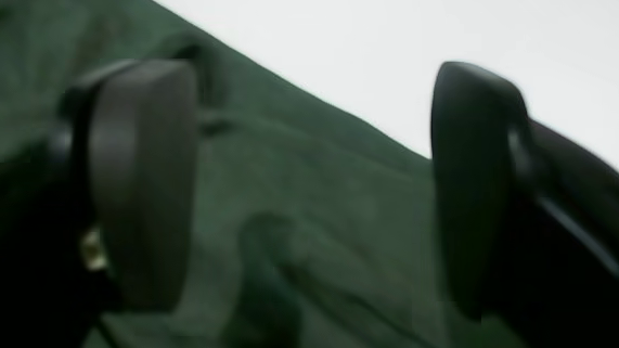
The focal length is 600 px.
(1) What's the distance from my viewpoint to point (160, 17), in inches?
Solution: It's 10.3 in away.
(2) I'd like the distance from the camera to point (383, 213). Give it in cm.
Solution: 21.5 cm or so.
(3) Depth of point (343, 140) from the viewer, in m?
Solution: That's 0.224 m.
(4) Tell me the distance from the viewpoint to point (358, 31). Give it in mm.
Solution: Close to 228 mm.
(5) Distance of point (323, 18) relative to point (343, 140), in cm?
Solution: About 5.1 cm apart.
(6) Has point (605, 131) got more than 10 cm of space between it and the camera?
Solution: Yep
